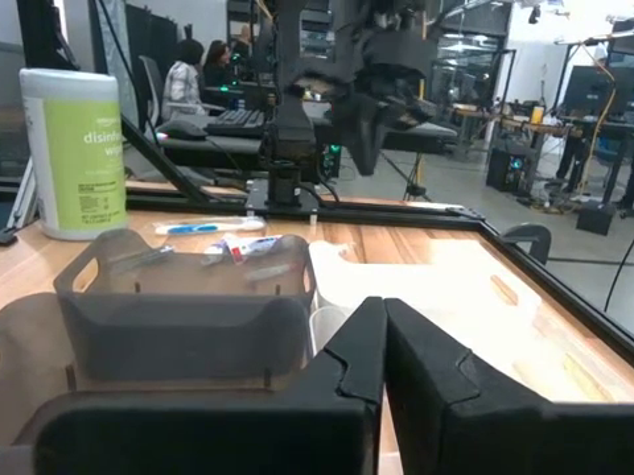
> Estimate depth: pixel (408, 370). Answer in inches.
2.9 inches
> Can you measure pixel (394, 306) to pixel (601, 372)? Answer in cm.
42.4 centimetres
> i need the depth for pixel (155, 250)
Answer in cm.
46.2 centimetres
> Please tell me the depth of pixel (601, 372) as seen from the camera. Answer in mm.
401 millimetres
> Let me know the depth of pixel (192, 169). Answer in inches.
39.6 inches
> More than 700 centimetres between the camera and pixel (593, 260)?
No
